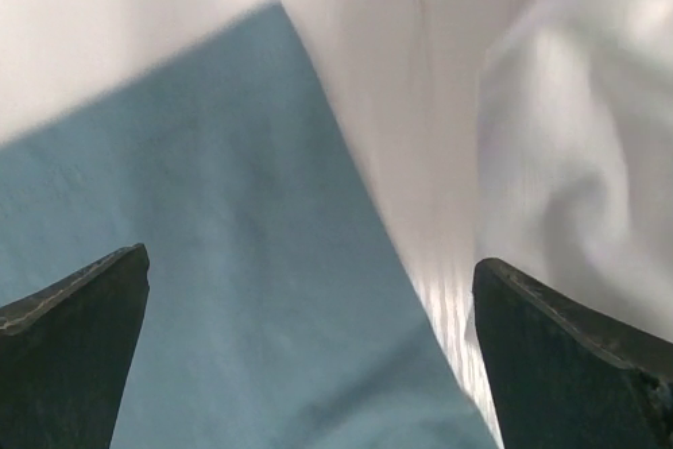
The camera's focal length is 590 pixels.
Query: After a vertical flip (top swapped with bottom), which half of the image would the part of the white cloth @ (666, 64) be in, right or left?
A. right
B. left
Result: A
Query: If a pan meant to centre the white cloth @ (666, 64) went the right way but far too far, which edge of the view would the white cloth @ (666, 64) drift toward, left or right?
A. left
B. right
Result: A
